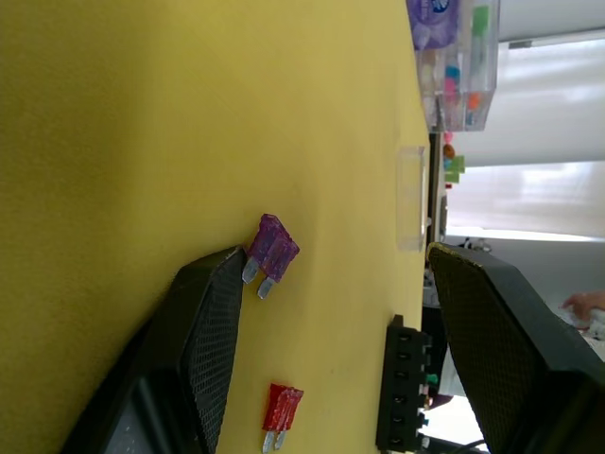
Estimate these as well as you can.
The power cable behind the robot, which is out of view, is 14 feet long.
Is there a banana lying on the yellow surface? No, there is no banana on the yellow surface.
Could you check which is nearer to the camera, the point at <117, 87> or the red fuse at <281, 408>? the point at <117, 87>
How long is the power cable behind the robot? 14 feet long
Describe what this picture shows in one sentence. Two black gripper fingers reach over a yellow surface holding a purple and a red blade fuse, with a black slotted block and clear plastic containers nearby.
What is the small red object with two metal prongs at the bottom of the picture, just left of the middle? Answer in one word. Fuse
